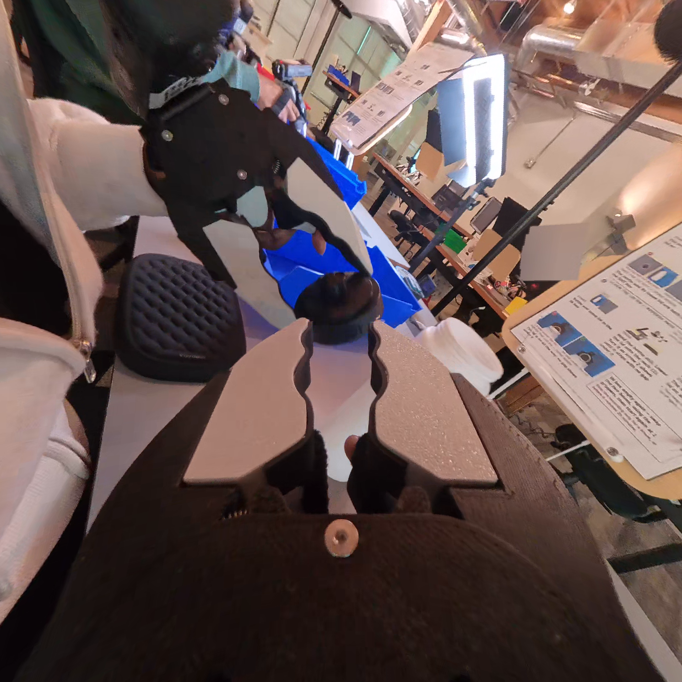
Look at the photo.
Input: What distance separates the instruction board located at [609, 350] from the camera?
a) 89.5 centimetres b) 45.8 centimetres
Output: b
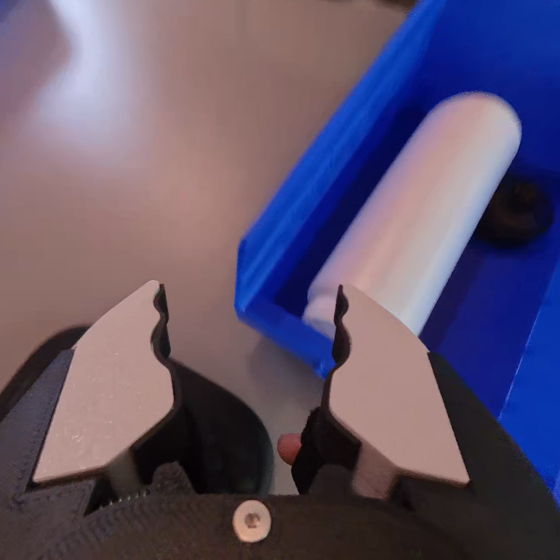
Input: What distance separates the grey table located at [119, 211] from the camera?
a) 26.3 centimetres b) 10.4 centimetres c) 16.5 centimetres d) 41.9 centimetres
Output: a
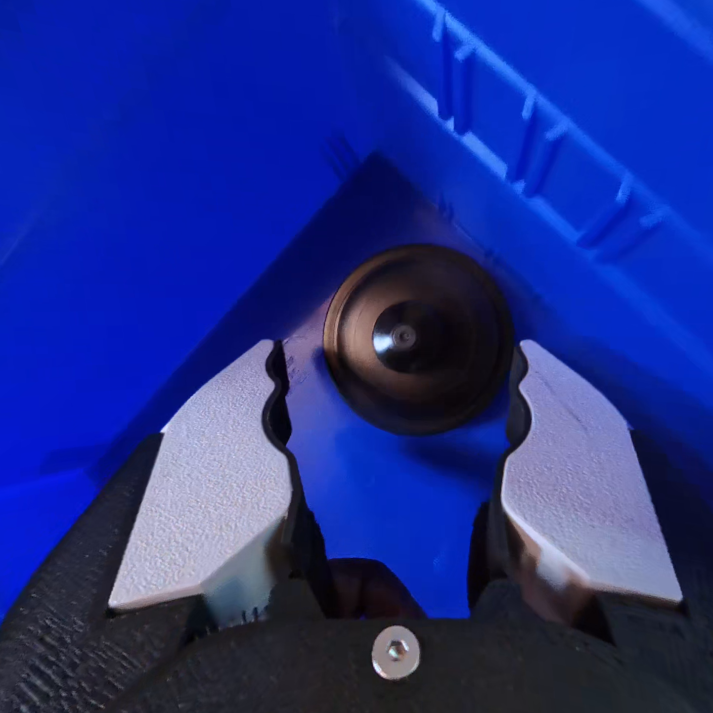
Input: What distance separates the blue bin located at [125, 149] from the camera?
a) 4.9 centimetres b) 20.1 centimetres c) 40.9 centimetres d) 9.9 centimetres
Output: d
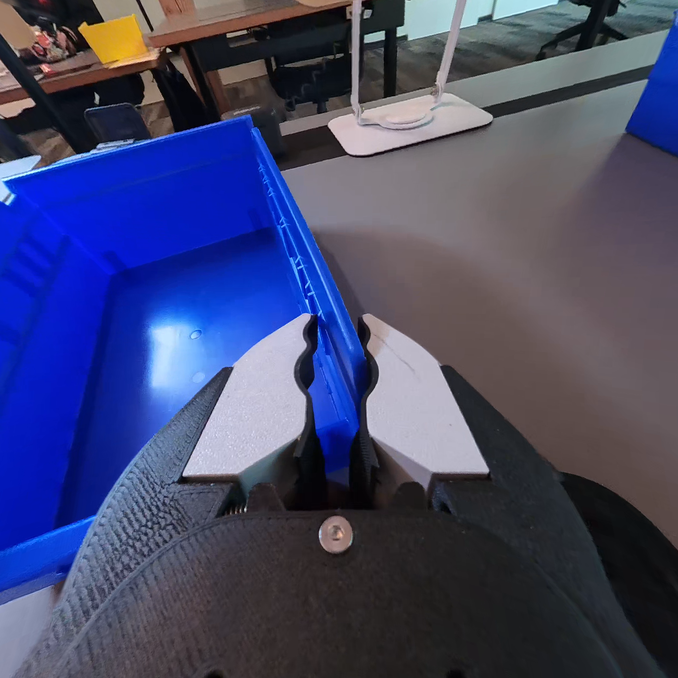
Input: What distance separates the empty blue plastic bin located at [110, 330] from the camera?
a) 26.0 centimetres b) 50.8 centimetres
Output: a
